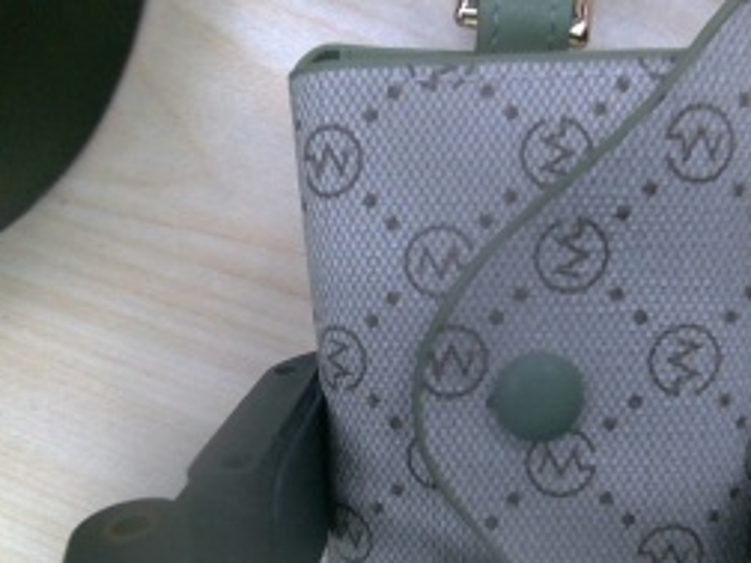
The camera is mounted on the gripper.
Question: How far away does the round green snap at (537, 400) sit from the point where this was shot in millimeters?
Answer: 75 millimetres, roughly.

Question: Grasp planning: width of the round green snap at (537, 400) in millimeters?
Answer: 10 millimetres wide.

